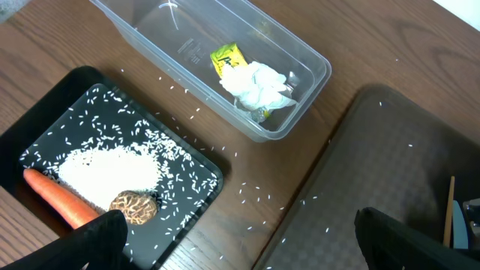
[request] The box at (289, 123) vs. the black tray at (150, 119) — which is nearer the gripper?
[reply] the box
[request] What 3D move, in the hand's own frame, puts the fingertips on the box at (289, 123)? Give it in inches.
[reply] right by 2.3 in; down by 1.8 in; forward by 8.0 in
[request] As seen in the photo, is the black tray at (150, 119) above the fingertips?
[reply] yep
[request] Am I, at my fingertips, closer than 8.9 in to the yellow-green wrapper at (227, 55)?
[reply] nope
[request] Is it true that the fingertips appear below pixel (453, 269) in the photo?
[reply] nope
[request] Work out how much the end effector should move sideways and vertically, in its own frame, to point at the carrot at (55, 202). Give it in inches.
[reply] left by 9.7 in; down by 5.8 in
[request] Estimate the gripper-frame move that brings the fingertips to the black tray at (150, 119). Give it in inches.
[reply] left by 5.3 in; down by 2.6 in; forward by 10.3 in
